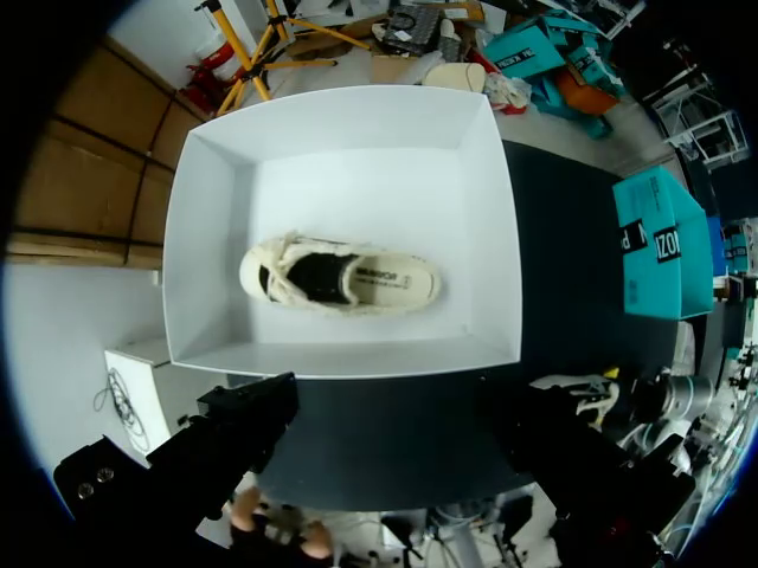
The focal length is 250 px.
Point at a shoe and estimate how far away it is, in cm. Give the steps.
Pixel: (329, 277)
Edges: (333, 312), (346, 244)
Span in pixels = √((346 - 333)² + (312 - 244)²) = 69 px
Real span ≈ 7.6 cm
Distance from the camera = focal length × real span / span in pixels = 250 × 7.6 / 69 = 27.5 cm
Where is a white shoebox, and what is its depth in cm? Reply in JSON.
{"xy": [387, 166], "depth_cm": 34.0}
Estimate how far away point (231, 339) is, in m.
0.339
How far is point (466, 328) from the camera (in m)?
0.344
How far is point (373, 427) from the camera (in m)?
0.346
